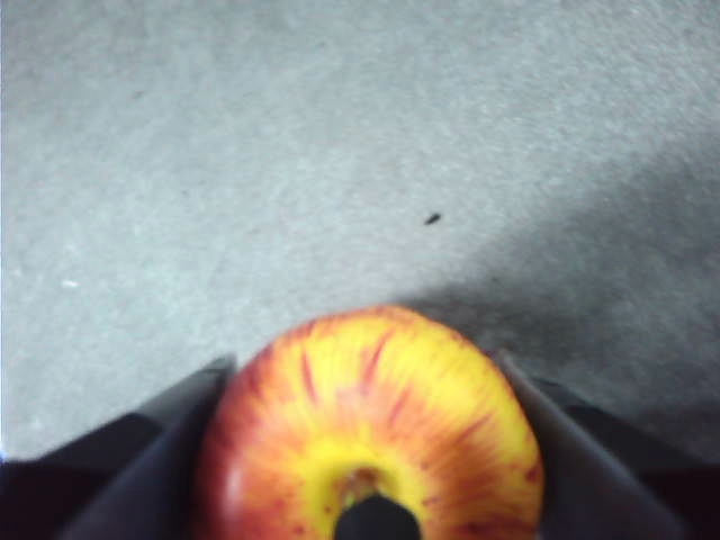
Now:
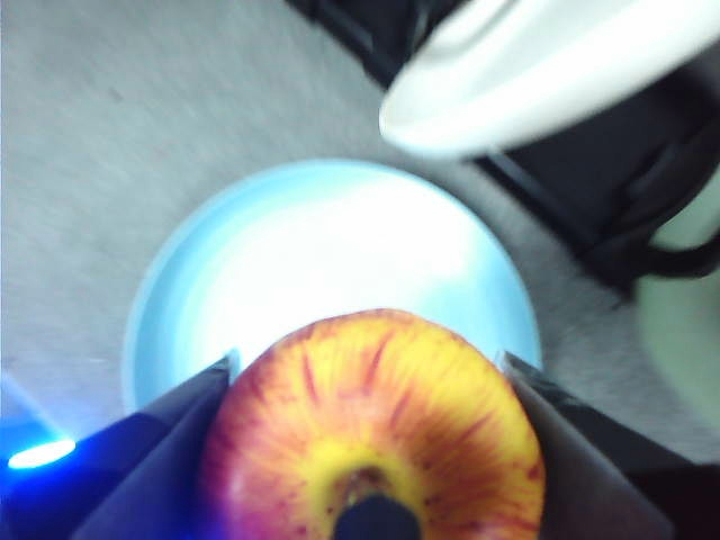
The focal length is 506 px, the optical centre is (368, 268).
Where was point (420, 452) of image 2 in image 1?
moved
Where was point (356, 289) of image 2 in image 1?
out of view
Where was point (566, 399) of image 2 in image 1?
on the gripper
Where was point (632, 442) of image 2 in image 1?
on the gripper
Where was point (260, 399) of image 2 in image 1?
moved
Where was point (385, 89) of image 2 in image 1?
out of view
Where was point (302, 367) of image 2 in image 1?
moved
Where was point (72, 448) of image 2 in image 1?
on the gripper
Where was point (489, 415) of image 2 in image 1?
moved
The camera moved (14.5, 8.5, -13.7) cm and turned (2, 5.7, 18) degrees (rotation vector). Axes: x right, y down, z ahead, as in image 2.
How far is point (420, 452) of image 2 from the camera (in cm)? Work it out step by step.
Same point in image 1: it moved, so can't triangulate
Estimated depth ≈ 8.6 cm
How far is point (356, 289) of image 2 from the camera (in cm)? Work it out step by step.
Same point in image 1: out of view, so can't triangulate
Estimated depth ≈ 27.1 cm
